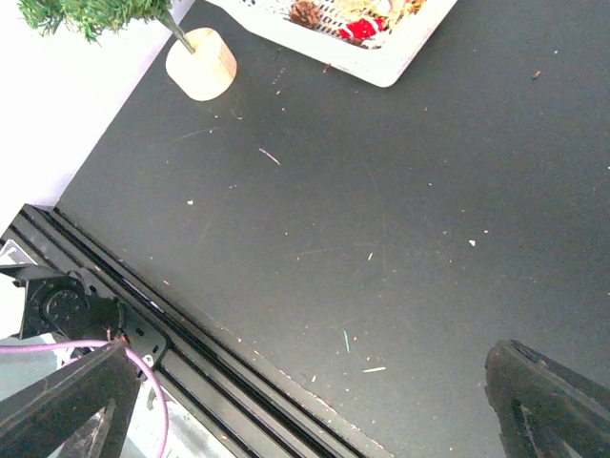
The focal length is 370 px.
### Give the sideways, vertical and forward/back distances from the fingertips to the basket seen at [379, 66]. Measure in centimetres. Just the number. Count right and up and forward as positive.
(7.8, 5.5, 38.6)

